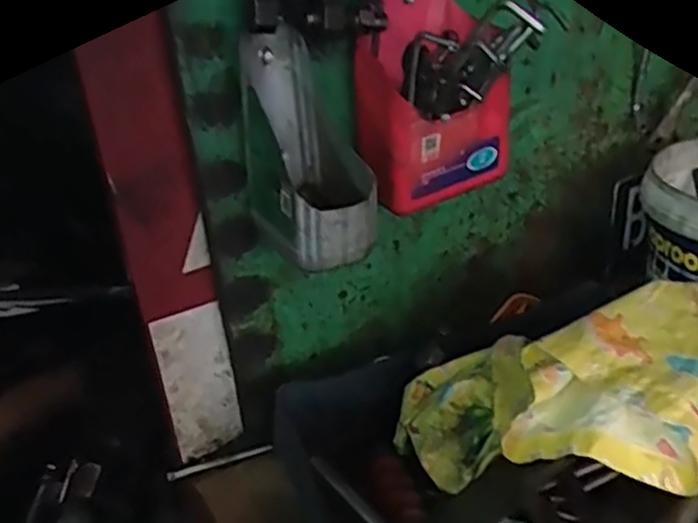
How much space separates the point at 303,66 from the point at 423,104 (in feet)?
0.287

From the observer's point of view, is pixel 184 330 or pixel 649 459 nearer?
pixel 649 459

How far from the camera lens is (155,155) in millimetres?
542

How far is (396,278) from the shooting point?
0.629 m

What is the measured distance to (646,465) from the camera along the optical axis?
41.2cm

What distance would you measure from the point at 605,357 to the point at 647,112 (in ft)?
1.237

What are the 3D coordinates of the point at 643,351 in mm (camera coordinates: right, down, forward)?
(184, 57, 449)

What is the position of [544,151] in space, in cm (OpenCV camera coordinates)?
(18.3, -10.3, 67.3)

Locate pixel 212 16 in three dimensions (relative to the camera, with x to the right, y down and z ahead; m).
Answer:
(-0.088, -0.159, 0.464)

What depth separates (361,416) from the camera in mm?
560

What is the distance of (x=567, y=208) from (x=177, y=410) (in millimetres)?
422

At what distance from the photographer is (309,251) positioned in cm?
45.2

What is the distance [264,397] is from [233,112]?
0.792 ft

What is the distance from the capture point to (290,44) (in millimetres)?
483

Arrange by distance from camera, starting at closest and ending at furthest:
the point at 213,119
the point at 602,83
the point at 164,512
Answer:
the point at 213,119
the point at 602,83
the point at 164,512

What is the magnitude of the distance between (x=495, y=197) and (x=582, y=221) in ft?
0.436

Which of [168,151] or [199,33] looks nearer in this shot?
[199,33]

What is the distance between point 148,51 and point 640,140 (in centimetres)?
50.1

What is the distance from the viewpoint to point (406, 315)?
65.1 centimetres

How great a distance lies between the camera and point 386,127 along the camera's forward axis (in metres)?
0.521

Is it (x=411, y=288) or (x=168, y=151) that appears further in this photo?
(x=411, y=288)

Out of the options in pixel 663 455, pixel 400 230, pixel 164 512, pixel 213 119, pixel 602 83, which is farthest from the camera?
pixel 164 512

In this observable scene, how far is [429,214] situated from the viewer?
622 mm
